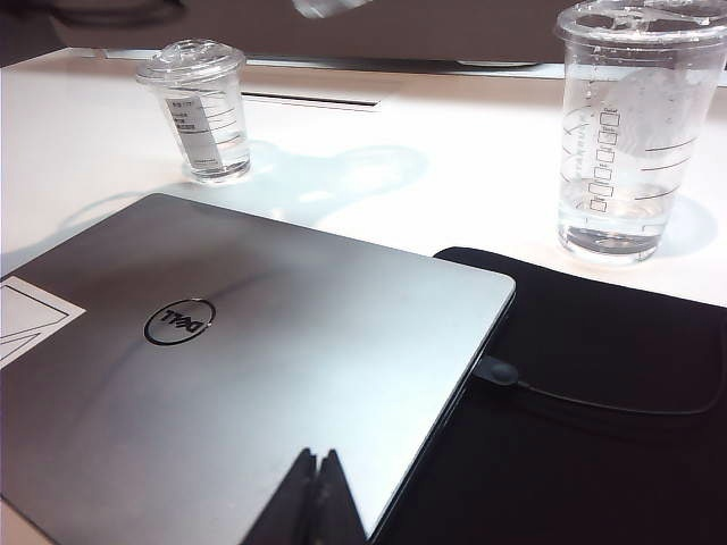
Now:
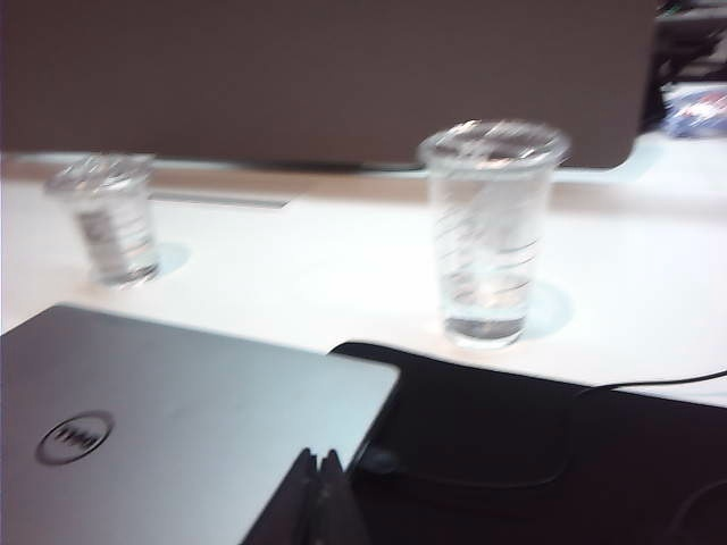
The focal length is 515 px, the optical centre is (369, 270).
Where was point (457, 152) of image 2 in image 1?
[607, 23]
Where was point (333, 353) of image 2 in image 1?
[437, 258]
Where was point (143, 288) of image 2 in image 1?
[235, 184]
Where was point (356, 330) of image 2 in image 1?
[457, 239]
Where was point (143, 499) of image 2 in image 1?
[250, 386]
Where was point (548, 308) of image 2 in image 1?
[684, 224]
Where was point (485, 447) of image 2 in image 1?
[615, 369]
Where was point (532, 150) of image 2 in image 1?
[706, 21]
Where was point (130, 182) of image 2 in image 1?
[221, 68]
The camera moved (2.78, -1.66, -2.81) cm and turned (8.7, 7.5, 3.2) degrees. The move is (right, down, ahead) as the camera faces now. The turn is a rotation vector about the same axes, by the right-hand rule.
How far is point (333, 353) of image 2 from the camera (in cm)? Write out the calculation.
In image 1: (437, 258)
Lens distortion: small
Corrected for the turn = (437, 258) rotated by (-8.7, -7.5, -3.2) degrees = (371, 334)
Disparity in x = 371 − 333 = 38 px
Pixels from centre = 371 − 369 = 2 px
Depth = (focal length × move right − pixels from centre × move ahead) ÷ disparity = (515 × 2.78 − 2 × (-2.81)) ÷ 38 = (1431.7 − (-5.62)) ÷ 38 = 1437.32 ÷ 38 = 37.8 cm
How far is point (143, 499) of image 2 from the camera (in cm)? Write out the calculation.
In image 1: (250, 386)
Lens distortion: small
Corrected for the turn = (250, 386) rotated by (-8.7, -7.5, -3.2) degrees = (178, 488)
Disparity in x = 178 − 143 = 35 px
Pixels from centre = 178 − 369 = -191 px
Depth = (focal length × move right − pixels from centre × move ahead) ÷ disparity = (515 × 2.78 − (-191) × (-2.81)) ÷ 35 = (1431.7 − 536.71) ÷ 35 = 894.99 ÷ 35 = 25.6 cm
